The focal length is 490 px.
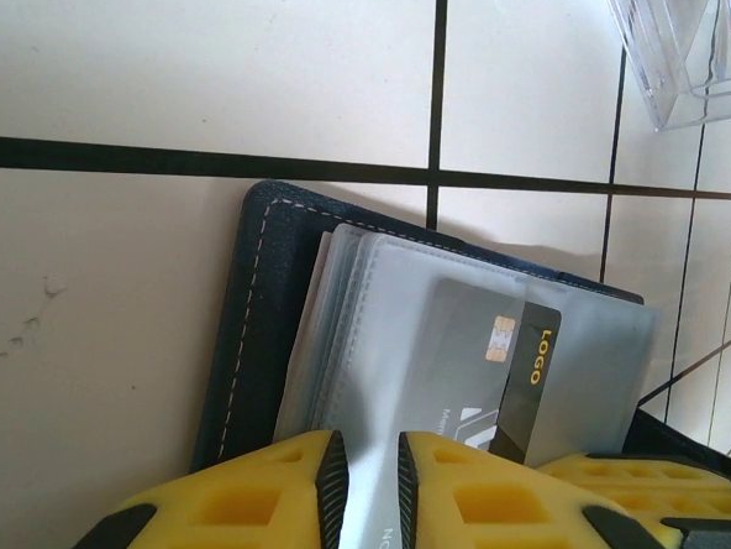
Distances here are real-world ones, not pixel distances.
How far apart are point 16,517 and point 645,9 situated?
0.746 ft

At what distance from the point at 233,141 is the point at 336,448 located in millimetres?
56

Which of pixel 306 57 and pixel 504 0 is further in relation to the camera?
pixel 504 0

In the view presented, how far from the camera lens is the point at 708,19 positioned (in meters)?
0.218

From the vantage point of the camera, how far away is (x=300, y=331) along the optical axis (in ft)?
0.291

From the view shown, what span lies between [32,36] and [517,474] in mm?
90

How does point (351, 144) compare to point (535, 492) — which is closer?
point (535, 492)

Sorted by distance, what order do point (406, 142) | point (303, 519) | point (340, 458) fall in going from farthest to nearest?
point (406, 142) > point (340, 458) > point (303, 519)

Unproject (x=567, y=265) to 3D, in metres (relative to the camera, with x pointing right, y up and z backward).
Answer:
(0.069, 0.003, -0.167)

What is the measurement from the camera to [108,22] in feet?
0.223

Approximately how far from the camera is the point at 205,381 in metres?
0.086

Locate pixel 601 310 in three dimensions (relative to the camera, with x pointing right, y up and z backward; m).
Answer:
(0.074, -0.011, -0.153)

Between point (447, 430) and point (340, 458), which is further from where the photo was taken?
point (447, 430)

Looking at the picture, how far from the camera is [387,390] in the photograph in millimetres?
99

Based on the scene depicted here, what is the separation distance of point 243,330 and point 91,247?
2.7cm

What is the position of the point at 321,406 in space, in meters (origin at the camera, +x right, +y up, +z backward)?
(-0.008, -0.025, -0.091)

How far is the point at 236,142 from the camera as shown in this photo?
8.3cm

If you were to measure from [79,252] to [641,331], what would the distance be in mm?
176

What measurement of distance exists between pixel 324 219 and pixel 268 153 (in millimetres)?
15

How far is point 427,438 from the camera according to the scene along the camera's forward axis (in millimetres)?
85

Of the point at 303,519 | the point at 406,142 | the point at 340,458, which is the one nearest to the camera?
the point at 303,519

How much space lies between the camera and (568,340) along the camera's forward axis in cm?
14.4

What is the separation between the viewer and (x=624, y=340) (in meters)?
0.167
